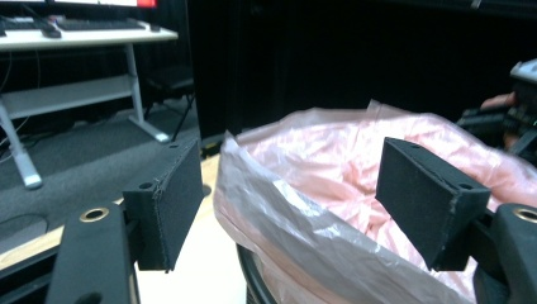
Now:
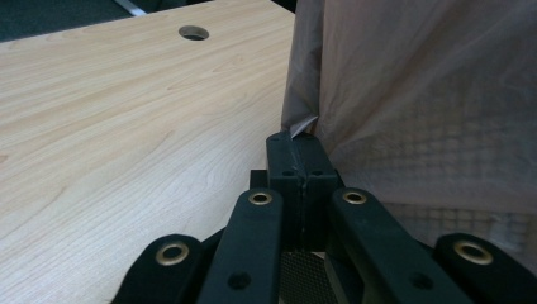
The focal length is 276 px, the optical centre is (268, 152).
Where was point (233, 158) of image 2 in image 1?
out of view
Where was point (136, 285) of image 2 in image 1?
on the gripper
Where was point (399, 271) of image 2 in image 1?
on the gripper
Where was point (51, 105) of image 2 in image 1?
hidden
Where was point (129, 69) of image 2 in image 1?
hidden
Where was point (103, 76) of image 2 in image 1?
hidden
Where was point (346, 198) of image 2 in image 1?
on the gripper
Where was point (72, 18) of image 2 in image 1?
[108, 147]
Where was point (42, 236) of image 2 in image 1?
out of view
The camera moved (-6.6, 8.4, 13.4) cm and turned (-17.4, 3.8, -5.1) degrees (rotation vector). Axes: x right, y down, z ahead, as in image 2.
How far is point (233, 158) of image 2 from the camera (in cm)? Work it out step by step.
Same point in image 1: out of view, so can't triangulate
Estimated depth ≈ 30.0 cm
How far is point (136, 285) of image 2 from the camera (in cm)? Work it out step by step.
Same point in image 1: it moves with the camera, so can't triangulate
Estimated depth ≈ 5.2 cm
